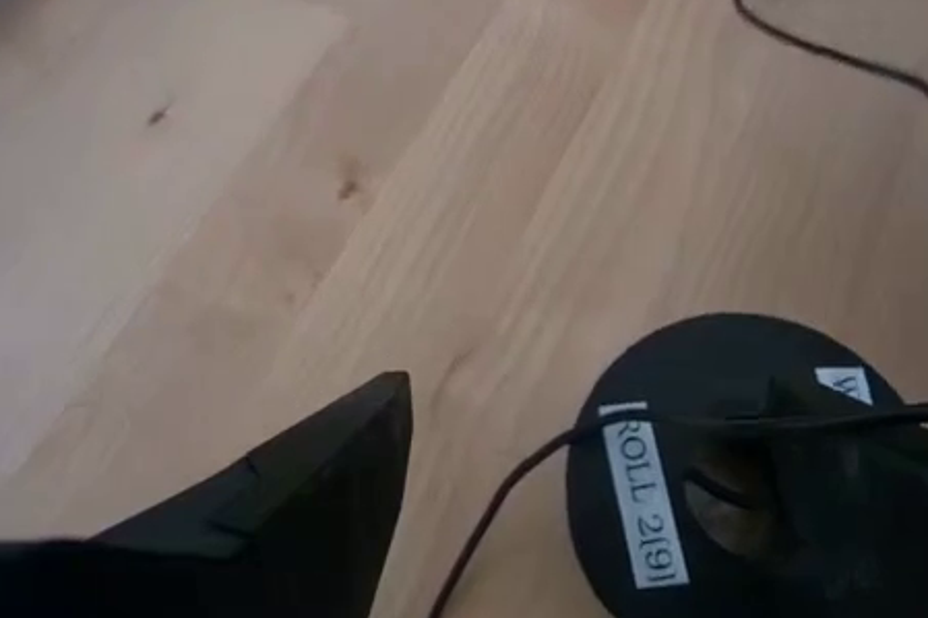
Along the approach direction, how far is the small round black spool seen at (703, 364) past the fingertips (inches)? 1.0 inches
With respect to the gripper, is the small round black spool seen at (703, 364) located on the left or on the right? right
